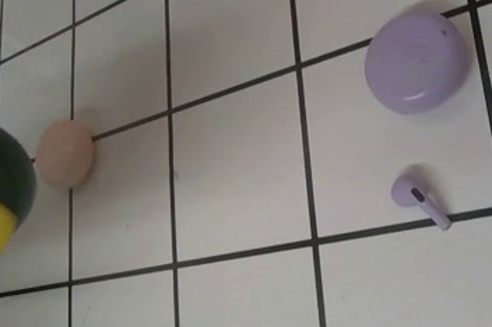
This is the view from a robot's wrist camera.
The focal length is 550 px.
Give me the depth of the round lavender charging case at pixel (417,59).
25.3 cm.
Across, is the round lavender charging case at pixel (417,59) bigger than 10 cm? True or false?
False.
